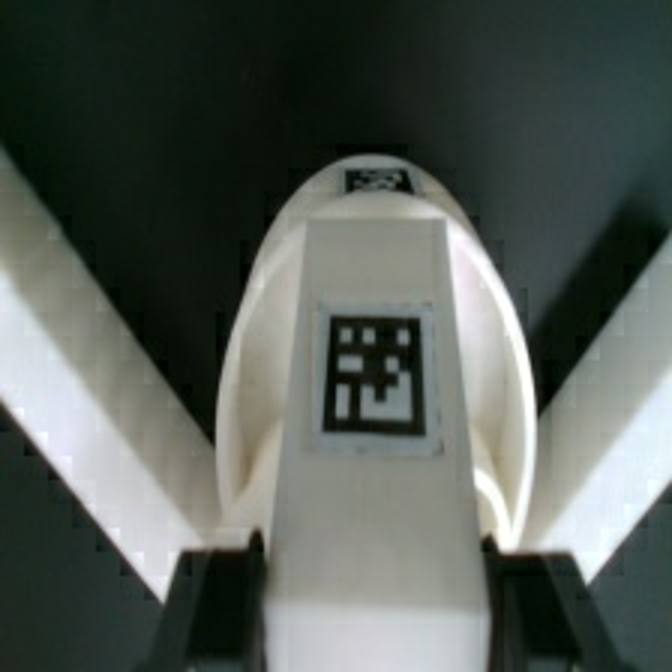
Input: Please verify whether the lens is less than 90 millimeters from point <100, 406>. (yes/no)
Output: No.
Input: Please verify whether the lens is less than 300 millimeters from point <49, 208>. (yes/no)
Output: Yes.
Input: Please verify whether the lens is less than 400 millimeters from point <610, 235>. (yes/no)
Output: Yes.
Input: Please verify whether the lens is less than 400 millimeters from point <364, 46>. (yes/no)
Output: Yes.
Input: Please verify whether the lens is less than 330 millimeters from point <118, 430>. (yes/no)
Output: Yes.
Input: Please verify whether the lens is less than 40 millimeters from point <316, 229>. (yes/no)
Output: No.
